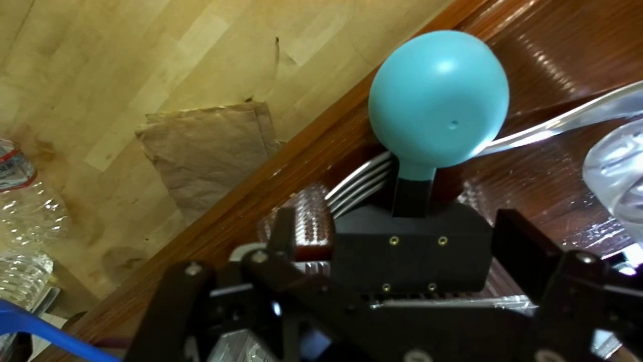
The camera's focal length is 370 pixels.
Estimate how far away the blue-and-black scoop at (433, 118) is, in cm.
18.9
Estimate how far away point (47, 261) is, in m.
0.518
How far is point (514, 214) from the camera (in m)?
0.146
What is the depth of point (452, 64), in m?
0.167
